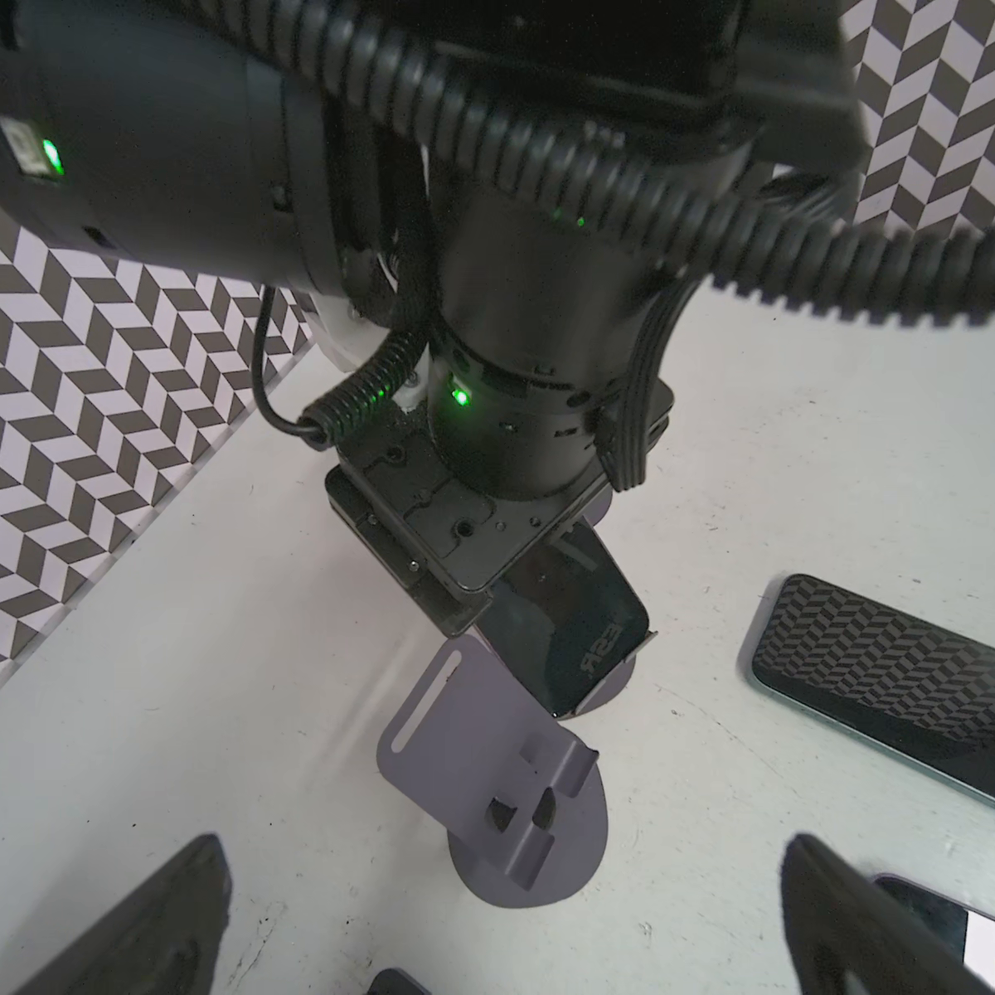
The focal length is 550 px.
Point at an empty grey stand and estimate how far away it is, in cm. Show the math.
Pixel: (499, 792)
Edges: (447, 833), (557, 721)
Size in pixels = √((557 - 447)² + (833 - 721)²) = 157 px
Physical size ≈ 6.2 cm
Distance from the camera = focal length · physical size / size in pixels = 550 · 6.2 / 157 = 21.7 cm
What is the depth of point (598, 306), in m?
0.101
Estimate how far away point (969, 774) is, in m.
0.252
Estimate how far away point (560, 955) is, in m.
0.252
